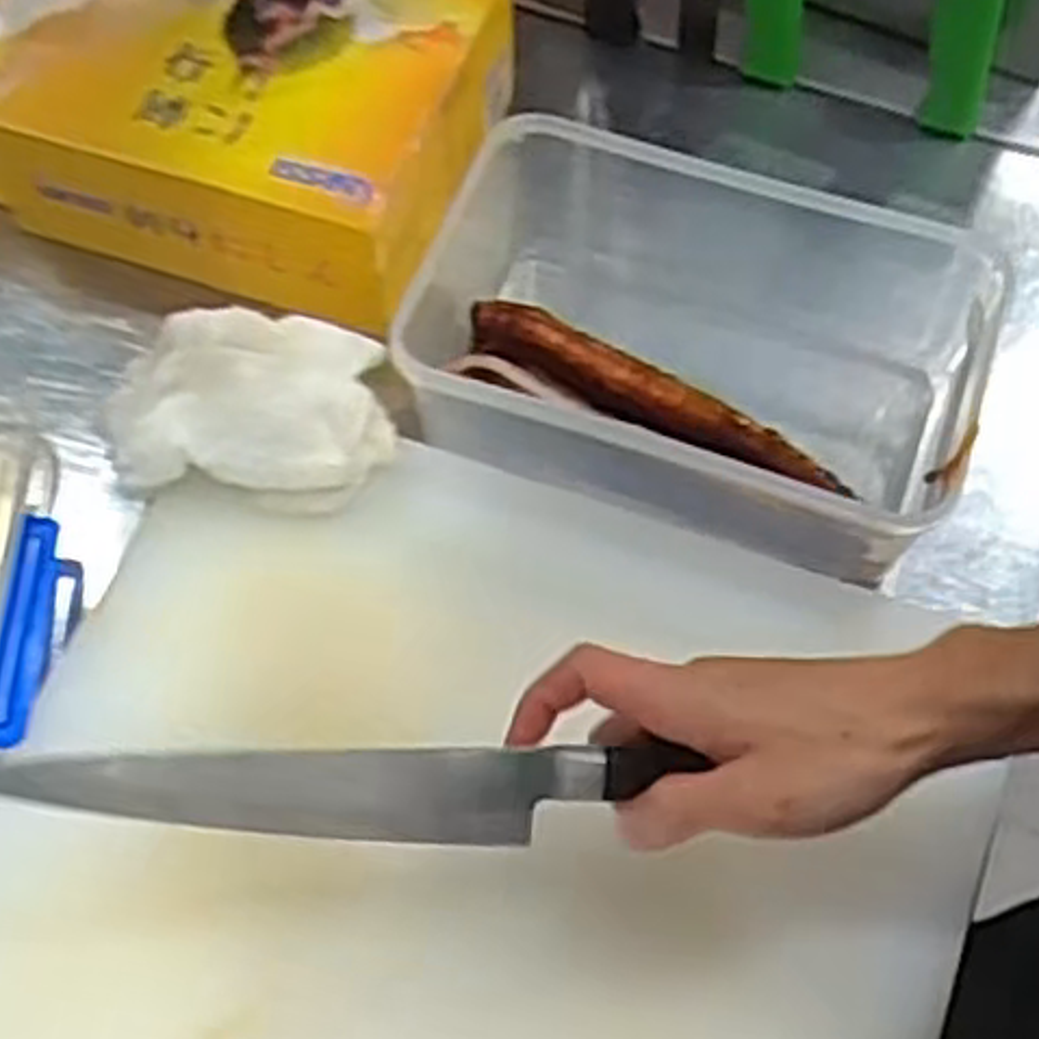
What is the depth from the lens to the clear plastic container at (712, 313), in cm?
64.8
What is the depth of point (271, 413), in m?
0.585
